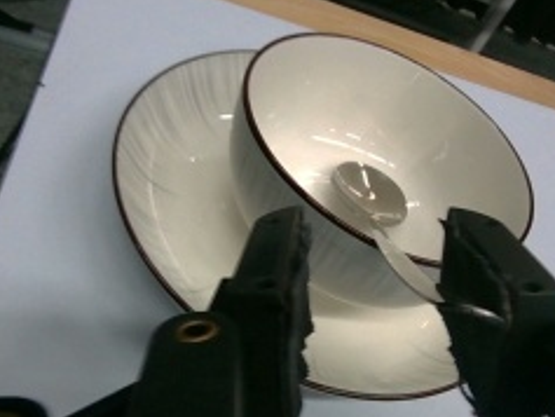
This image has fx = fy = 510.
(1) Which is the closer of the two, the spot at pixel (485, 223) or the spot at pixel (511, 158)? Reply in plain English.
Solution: Of the spot at pixel (485, 223) and the spot at pixel (511, 158), nearest the camera position is the spot at pixel (485, 223).
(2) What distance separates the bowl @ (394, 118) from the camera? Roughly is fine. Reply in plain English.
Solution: The bowl @ (394, 118) has a depth from the camera of 9 in.
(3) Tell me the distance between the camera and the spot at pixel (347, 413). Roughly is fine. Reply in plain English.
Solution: The camera sees the spot at pixel (347, 413) at a depth of 7 in.
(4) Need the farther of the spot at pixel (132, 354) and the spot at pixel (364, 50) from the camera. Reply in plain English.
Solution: Ranking the spot at pixel (132, 354) and the spot at pixel (364, 50) by depth, the farther comes out as the spot at pixel (364, 50).
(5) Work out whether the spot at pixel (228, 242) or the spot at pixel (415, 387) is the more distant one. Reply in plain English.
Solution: Of the spot at pixel (228, 242) and the spot at pixel (415, 387), the more remote from the camera is the spot at pixel (228, 242).
